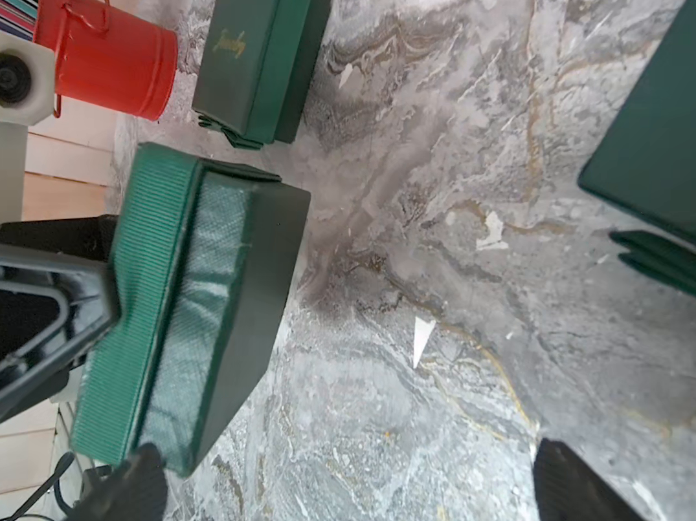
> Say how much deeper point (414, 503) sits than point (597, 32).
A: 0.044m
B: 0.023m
A
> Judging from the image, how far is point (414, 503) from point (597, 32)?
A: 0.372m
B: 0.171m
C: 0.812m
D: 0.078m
B
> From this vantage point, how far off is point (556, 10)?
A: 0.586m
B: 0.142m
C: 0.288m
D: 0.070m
B
